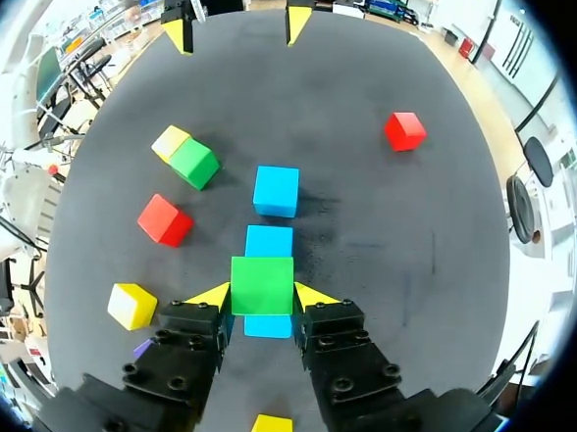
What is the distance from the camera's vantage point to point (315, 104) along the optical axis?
0.20 m

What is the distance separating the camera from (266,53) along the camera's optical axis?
23.8 centimetres

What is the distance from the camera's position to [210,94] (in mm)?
210

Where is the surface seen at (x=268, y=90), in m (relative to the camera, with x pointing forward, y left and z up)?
(0.211, 0.021, 0.147)

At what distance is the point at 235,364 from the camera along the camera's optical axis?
133 millimetres

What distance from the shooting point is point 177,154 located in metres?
0.15

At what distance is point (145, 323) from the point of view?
0.424 feet

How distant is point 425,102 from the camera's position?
217 millimetres

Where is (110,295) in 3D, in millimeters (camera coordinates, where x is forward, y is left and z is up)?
(141, 178, -84)

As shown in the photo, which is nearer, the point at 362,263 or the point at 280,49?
the point at 362,263

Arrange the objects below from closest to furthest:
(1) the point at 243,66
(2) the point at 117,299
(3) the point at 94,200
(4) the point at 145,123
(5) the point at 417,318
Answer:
(2) the point at 117,299 → (5) the point at 417,318 → (3) the point at 94,200 → (4) the point at 145,123 → (1) the point at 243,66

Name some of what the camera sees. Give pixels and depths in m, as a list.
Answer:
- end blue cube [267,325]: 0.117 m

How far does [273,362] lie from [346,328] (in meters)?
0.10

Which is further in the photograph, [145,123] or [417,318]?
[145,123]

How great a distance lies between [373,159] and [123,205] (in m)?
0.26

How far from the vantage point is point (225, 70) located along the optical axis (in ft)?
0.74

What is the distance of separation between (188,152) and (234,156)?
45 mm

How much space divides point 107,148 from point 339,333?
322 millimetres
